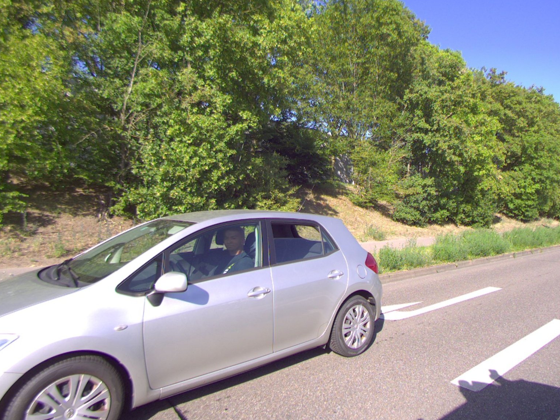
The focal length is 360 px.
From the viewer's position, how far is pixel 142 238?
10.5 ft

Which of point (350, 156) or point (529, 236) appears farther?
point (350, 156)

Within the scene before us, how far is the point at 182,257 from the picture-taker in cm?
429

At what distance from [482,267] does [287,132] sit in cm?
1057

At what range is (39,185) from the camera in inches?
433

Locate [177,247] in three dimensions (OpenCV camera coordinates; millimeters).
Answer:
(-781, 282, 2853)

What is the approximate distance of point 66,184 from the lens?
36.8ft

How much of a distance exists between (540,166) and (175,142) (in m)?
26.7

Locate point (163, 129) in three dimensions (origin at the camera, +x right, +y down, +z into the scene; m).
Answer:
(-3.31, -2.21, 10.58)

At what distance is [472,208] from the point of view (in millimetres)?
19917

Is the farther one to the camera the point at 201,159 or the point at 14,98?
the point at 201,159

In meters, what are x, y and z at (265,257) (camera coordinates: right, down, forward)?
(-0.19, 0.59, 4.75)

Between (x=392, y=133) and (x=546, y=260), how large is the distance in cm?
1195

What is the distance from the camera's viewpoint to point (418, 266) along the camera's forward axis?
8763 millimetres

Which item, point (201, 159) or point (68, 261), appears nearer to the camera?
point (68, 261)

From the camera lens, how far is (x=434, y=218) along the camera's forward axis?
19.7 metres

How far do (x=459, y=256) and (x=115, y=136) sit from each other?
10.2 metres

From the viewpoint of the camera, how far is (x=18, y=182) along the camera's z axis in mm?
10765

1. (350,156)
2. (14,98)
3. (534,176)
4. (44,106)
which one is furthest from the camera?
(534,176)

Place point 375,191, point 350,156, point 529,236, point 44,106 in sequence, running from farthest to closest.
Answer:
point 350,156 → point 375,191 → point 529,236 → point 44,106

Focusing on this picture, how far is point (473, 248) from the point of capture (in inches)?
419

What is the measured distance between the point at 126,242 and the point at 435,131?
51.1 feet

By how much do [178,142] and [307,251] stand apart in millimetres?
7335
